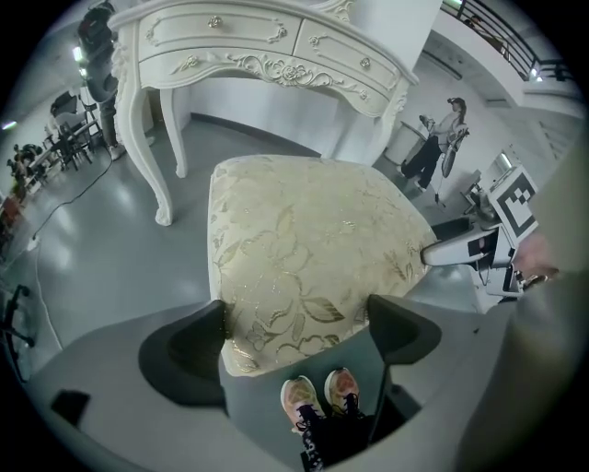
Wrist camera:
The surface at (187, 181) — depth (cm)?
69.2

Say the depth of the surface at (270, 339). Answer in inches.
3.2

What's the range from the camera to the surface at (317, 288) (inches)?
3.9

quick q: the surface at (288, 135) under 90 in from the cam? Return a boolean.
True

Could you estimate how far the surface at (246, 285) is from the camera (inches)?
3.7

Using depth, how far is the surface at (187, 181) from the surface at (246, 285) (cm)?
92.8

